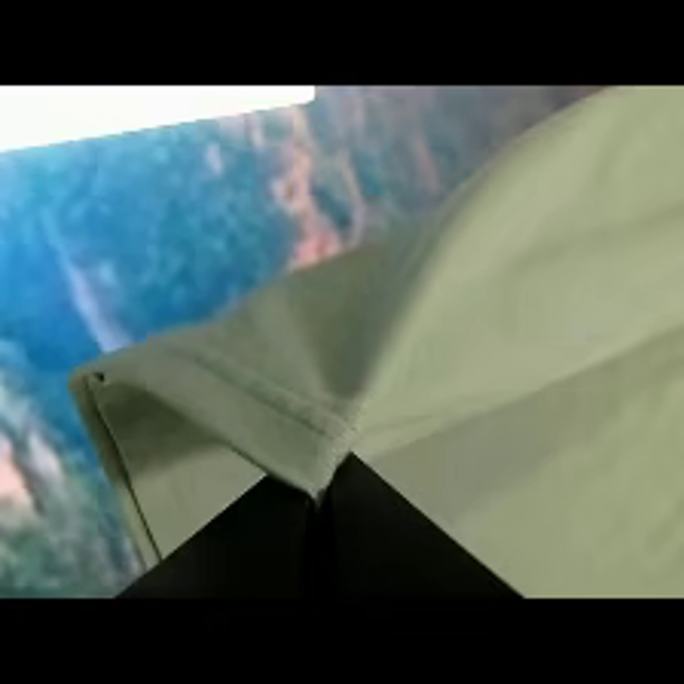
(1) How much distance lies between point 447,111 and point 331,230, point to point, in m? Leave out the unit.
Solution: 0.089
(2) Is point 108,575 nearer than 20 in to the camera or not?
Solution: Yes.
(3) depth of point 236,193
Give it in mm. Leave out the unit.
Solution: 302
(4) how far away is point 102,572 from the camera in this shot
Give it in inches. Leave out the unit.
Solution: 11.4
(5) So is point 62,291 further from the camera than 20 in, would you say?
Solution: No.
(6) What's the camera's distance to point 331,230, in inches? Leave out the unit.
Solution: 12.9
